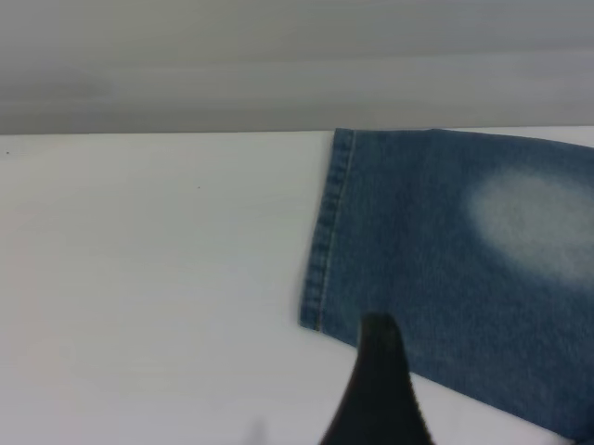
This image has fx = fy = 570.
how much behind the spot at (x=450, y=391) is the spot at (x=45, y=170)
Roughly is fine.
About 7 centimeters
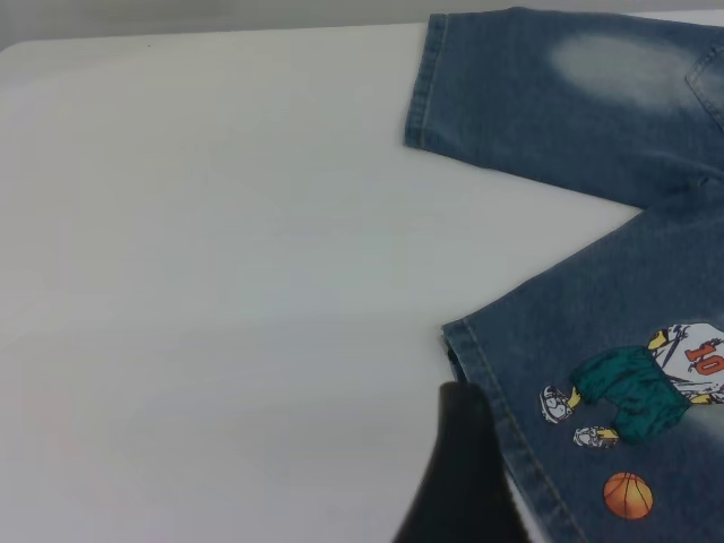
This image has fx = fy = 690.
how much behind the spot at (x=13, y=450) is the spot at (x=137, y=115)
Roughly is fine.
About 19 centimeters
